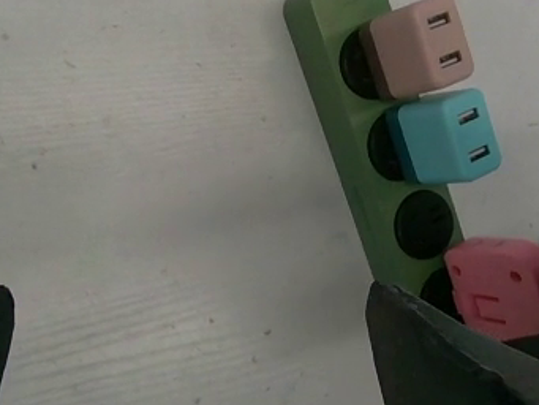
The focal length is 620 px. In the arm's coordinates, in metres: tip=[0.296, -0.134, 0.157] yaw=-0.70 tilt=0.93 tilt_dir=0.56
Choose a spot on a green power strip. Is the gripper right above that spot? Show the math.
Green power strip: pixel (407, 222)
Going straight down, the gripper lands at: (80, 249)
Gap right in the image ≈ 0.162 m
Gap up in the image ≈ 0.013 m
Image right, in the arm's axes = (cos(yaw), sin(yaw)) = (cos(-0.70), sin(-0.70)) = (0.765, -0.644)
Image up, in the arm's axes = (-sin(yaw), cos(yaw)) = (0.644, 0.765)
Move = gap right * image right + gap up * image up = 0.162 * (0.765, -0.644) + 0.013 * (0.644, 0.765) = (0.132, -0.094) m
New position = tip + move = (0.296, -0.134) + (0.132, -0.094) = (0.428, -0.228) m
Length of the move = sqrt(0.132^2 + (-0.094)^2) = 0.162 m
Lined up (within 0.02 m)? 0.162 >= 0.02, so no
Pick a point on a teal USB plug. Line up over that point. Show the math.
Teal USB plug: pixel (444, 136)
Going straight down, the gripper lands at: (80, 249)
Gap right in the image ≈ 0.149 m
Gap up in the image ≈ 0.053 m
Image right, in the arm's axes = (cos(yaw), sin(yaw)) = (cos(-0.70), sin(-0.70)) = (0.765, -0.644)
Image up, in the arm's axes = (-sin(yaw), cos(yaw)) = (0.644, 0.765)
Move = gap right * image right + gap up * image up = 0.149 * (0.765, -0.644) + 0.053 * (0.644, 0.765) = (0.148, -0.055) m
New position = tip + move = (0.296, -0.134) + (0.148, -0.055) = (0.444, -0.189) m
Length of the move = sqrt(0.148^2 + (-0.055)^2) = 0.158 m
Lined up to begin with (within 0.02 m)? 0.158 >= 0.02, so no
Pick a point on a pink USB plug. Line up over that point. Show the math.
Pink USB plug: pixel (508, 287)
Going straight down, the gripper lands at: (80, 249)
Gap right in the image ≈ 0.189 m
Gap up in the image ≈ -0.017 m
Image right, in the arm's axes = (cos(yaw), sin(yaw)) = (cos(-0.70), sin(-0.70)) = (0.765, -0.644)
Image up, in the arm's axes = (-sin(yaw), cos(yaw)) = (0.644, 0.765)
Move = gap right * image right + gap up * image up = 0.189 * (0.765, -0.644) + (-0.017) * (0.644, 0.765) = (0.134, -0.135) m
New position = tip + move = (0.296, -0.134) + (0.134, -0.135) = (0.430, -0.269) m
Length of the move = sqrt(0.134^2 + (-0.135)^2) = 0.190 m
Lined up to begin with (within 0.02 m)? 0.190 >= 0.02, so no
